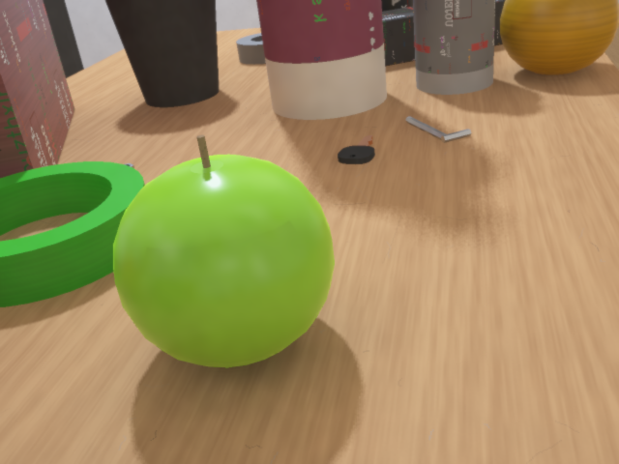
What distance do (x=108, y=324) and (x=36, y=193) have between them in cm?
12.9

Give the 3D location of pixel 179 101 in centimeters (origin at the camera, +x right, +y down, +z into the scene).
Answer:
(-10.7, -10.7, 52.1)

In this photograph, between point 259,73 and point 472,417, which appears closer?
point 472,417

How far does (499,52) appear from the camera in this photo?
556mm

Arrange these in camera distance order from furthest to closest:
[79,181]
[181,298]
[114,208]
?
1. [79,181]
2. [114,208]
3. [181,298]

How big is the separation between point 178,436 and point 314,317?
5.6 cm

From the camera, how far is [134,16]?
1.583 feet

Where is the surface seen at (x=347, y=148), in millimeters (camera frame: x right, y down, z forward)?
(23, -50, 383)

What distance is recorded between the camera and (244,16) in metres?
3.213

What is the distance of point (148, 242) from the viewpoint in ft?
0.612

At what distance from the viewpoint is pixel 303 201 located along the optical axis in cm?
20.1

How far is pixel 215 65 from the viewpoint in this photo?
0.531 meters

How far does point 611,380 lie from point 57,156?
37.1cm

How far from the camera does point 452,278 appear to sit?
0.827ft

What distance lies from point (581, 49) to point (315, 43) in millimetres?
185

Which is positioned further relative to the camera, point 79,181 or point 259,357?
point 79,181

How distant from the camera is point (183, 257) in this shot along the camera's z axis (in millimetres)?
182

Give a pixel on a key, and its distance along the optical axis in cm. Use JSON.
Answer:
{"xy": [358, 153], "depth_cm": 37.4}
